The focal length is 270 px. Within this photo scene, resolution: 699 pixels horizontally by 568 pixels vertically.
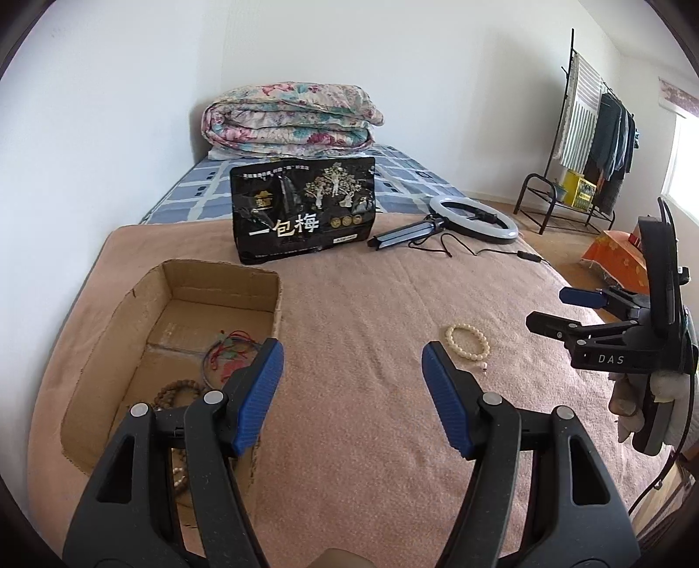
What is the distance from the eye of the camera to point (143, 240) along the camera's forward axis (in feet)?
1.295

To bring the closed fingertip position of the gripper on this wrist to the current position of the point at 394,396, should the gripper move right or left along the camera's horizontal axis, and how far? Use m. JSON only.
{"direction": "right", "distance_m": 0.045}

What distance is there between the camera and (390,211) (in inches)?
25.29

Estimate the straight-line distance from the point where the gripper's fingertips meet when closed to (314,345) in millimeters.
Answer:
171

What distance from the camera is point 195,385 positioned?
214 mm

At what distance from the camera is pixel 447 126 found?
1.516 metres

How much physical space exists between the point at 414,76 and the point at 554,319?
5.518 feet

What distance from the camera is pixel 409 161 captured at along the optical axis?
1.200 m

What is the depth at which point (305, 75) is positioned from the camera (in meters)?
1.161

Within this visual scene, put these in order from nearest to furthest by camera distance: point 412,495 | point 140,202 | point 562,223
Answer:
point 412,495
point 140,202
point 562,223

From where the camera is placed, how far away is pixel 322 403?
235 millimetres

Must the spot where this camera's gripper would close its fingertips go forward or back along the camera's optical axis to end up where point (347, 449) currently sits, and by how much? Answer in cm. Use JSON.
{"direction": "forward", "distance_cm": 7.0}

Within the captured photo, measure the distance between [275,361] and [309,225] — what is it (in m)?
0.328

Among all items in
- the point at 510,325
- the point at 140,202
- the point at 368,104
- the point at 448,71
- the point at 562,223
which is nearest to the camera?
the point at 510,325

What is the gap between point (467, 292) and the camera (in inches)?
15.78

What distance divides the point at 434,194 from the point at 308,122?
57.1cm

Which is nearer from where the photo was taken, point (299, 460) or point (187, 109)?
point (299, 460)

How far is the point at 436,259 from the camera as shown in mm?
469

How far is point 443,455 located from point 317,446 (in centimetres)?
11.6

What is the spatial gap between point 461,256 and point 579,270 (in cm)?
144.3

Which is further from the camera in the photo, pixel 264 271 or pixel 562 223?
pixel 562 223

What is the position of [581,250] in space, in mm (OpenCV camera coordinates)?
(1796, -193, 1517)

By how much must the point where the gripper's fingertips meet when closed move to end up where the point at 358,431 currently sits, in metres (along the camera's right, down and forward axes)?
(0.007, 0.106, 0.084)

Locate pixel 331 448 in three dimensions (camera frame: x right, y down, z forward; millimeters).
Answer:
(-16, 151, 199)

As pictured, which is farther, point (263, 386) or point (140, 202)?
point (140, 202)

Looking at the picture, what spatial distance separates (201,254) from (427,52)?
5.600 feet

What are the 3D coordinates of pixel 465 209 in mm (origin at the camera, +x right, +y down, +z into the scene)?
(345, -199, 738)
